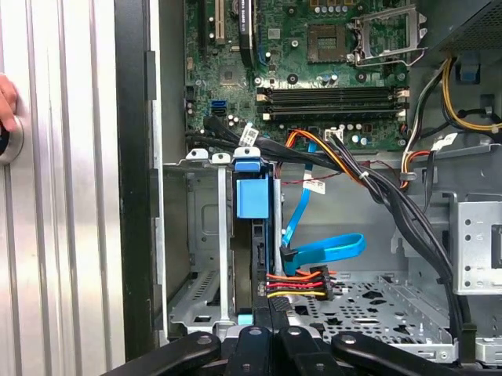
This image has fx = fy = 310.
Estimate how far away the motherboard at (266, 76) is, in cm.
34.1
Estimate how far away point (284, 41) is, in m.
0.34
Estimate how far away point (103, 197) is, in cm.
38.1
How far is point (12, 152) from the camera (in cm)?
37.6
